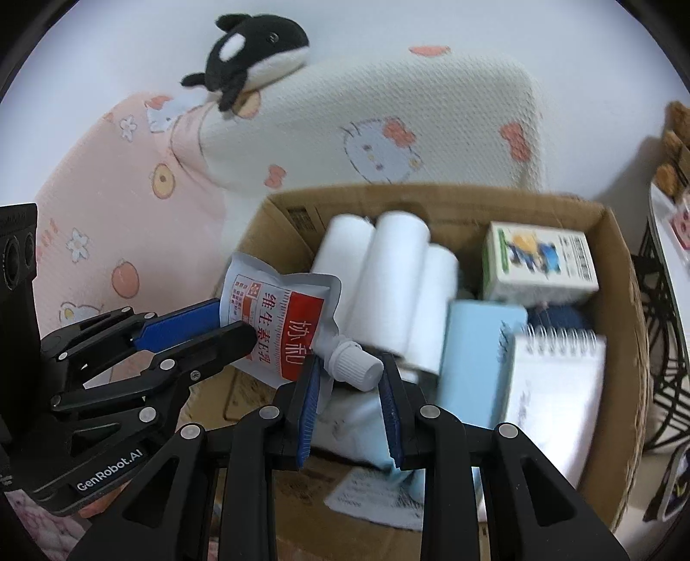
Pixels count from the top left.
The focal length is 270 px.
depth order the point at x=557, y=278 vs the point at x=170, y=107 - farther ... point at x=170, y=107
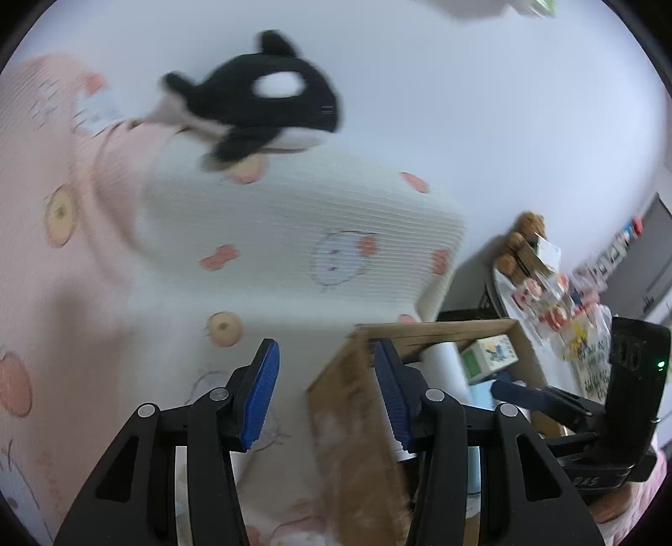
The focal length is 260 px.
depth order the point at x=498, y=268 vs the point at x=144, y=387 - farther ... point at x=498, y=268
